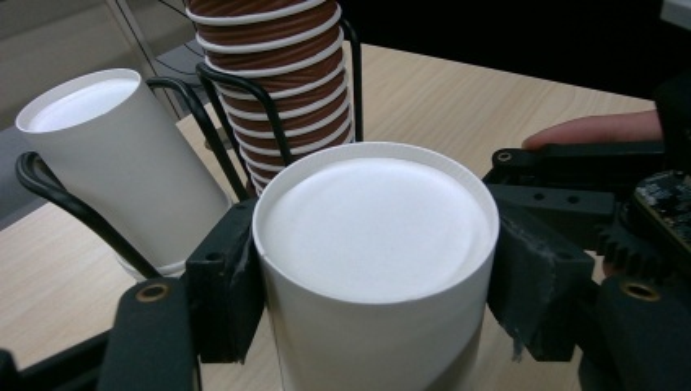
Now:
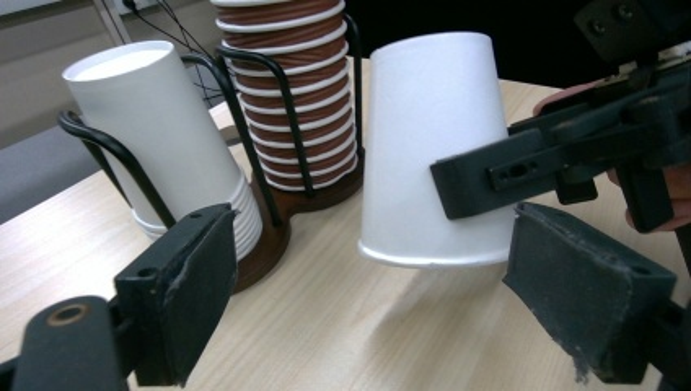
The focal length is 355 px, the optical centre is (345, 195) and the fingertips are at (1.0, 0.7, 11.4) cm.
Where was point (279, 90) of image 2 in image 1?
[265, 114]
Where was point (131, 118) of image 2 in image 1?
[95, 168]
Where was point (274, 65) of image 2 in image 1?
[258, 91]
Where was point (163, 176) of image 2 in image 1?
[138, 228]
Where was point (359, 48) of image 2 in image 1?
[358, 40]
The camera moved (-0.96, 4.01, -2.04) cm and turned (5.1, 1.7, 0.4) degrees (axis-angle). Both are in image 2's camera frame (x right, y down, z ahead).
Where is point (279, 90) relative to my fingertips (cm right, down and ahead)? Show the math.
In image 1: (265, 114)
Lens distortion: small
Without the rotation = (265, 114) rotated by (-5.1, -1.7, -0.4) degrees = (255, 147)
Disparity in y = 147 - 90 = 57 px
Pixels from centre = 147 - 195 = -48 px
Depth = (focal length · move down - pixels from centre · move ahead) / disparity = (355 · 4.01 - (-48) · (-2.04)) / 57 = (1423.55 - 97.92) / 57 = 1325.63 / 57 = 23.3 cm
Right of the camera = (x - centre x) · depth / focal length = (279 - 345) · 23.3 / 355 = -4.3 cm
Down from the camera = (y - centre y) · depth / focal length = (90 - 195) · 23.3 / 355 = -6.9 cm
Offset = (right, down, depth) - fingertips = (-4.3, -6.9, 23.3) - (1.0, 0.7, 11.4) = (-5.3, -7.6, 11.9) cm
Would the fingertips close on that exact spot? no
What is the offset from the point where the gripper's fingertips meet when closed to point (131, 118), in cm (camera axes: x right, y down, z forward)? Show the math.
In image 1: (95, 168)
Lens distortion: small
Without the rotation = (95, 168) rotated by (-5.1, -1.7, -0.4) degrees = (80, 201)
Disparity in y = 201 - 118 = 83 px
Pixels from centre = 201 - 195 = 6 px
Depth = (focal length · move down - pixels from centre · move ahead) / disparity = (355 · 4.01 - 6 · (-2.04)) / 83 = (1423.55 - (-12.24)) / 83 = 1435.79 / 83 = 17.3 cm
Right of the camera = (x - centre x) · depth / focal length = (131 - 345) · 17.3 / 355 = -10.4 cm
Down from the camera = (y - centre y) · depth / focal length = (118 - 195) · 17.3 / 355 = -3.8 cm
Offset = (right, down, depth) - fingertips = (-10.4, -3.8, 17.3) - (1.0, 0.7, 11.4) = (-11.4, -4.5, 5.9) cm
Would the fingertips close on that exact spot? no
